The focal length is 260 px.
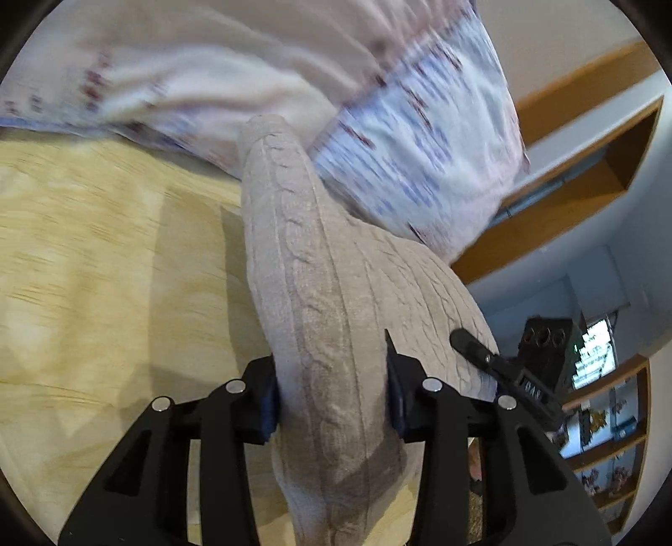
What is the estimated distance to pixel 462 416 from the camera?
62 mm

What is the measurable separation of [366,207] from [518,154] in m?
0.378

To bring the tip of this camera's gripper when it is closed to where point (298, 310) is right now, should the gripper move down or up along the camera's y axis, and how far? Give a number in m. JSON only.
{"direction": "up", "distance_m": 0.022}

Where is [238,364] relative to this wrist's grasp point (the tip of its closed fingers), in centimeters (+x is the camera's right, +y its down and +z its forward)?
(-6.4, 2.5, 2.5)

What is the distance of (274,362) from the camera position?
9.2cm

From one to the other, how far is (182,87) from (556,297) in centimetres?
466.6

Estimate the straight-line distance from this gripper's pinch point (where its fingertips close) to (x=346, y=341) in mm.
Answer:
47

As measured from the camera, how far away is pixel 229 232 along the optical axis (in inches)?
7.69

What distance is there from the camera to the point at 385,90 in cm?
23.0

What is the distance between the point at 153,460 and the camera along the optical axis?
41mm

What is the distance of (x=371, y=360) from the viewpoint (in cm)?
8.7

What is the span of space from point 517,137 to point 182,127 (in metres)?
0.531

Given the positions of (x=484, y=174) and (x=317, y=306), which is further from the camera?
(x=484, y=174)

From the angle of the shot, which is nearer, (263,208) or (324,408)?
(324,408)

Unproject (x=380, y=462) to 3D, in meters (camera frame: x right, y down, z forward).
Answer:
(0.017, 0.070, 0.077)

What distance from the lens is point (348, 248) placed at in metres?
0.103

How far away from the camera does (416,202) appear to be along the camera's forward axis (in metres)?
0.313

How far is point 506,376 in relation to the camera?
161 mm

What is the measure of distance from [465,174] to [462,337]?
9.52 inches

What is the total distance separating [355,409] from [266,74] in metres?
0.230

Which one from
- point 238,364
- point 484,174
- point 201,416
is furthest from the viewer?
point 484,174

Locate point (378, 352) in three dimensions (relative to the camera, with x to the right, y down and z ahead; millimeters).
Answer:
(16, 28, 89)

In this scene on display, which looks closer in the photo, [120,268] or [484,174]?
[120,268]

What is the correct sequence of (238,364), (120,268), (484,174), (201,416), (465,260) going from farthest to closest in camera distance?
(465,260) → (484,174) → (238,364) → (120,268) → (201,416)

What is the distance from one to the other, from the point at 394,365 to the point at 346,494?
5.5cm

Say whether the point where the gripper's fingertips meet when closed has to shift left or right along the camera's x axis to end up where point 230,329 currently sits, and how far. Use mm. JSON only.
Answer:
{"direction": "left", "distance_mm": 71}

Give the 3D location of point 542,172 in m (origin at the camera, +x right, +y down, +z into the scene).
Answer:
(0.654, -0.319, 0.570)
